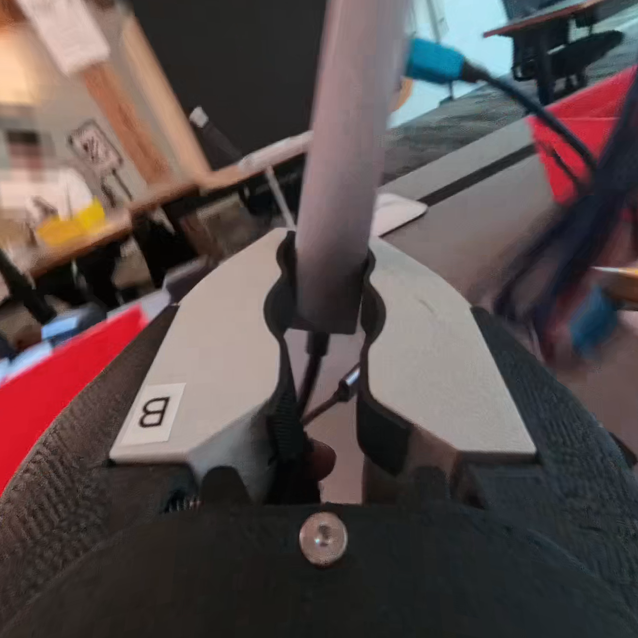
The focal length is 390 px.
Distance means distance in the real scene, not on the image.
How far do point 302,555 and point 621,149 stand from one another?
145mm

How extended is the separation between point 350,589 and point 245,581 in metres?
0.012

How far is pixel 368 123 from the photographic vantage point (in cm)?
9.5

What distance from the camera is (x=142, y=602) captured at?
50mm

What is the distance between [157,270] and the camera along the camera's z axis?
6.986 feet

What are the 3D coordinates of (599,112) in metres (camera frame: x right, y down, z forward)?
(0.308, -0.230, 0.396)

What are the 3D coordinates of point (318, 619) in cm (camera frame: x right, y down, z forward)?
(0.0, 3.2, 4.8)

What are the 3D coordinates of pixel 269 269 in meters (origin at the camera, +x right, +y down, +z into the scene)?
(-0.013, -0.015, 0.109)

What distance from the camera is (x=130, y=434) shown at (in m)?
0.073

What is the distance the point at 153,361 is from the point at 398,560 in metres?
0.061

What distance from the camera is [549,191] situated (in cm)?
46.3

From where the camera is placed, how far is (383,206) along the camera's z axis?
0.625m

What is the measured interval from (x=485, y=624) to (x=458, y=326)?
59 millimetres

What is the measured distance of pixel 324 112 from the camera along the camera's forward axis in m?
0.095

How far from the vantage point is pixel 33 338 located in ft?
7.104

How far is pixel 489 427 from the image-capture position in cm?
7.2

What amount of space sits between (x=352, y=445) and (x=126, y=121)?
106.22 inches

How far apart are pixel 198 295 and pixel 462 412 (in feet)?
0.232
